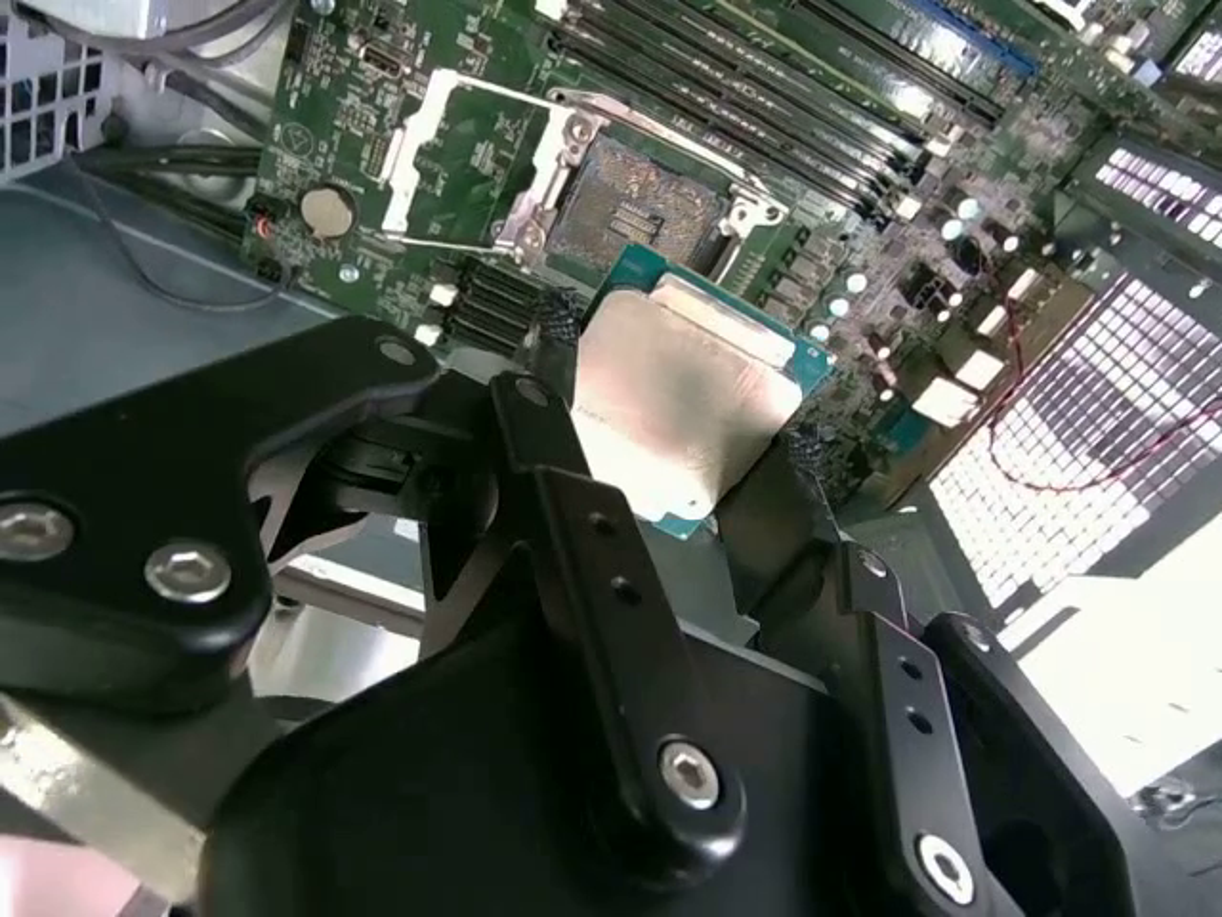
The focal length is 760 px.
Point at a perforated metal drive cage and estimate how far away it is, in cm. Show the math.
Position in the image: (1135, 371)
Edge pixels: (976, 575), (1204, 327)
Span in pixels = √((1204 - 976)² + (575 - 327)²) = 337 px
Real span ≈ 11.1 cm
Distance from the camera = focal length × real span / span in pixels = 760 × 11.1 / 337 = 25.0 cm
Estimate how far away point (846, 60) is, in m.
0.268
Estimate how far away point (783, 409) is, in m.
0.145
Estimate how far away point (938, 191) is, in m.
0.295
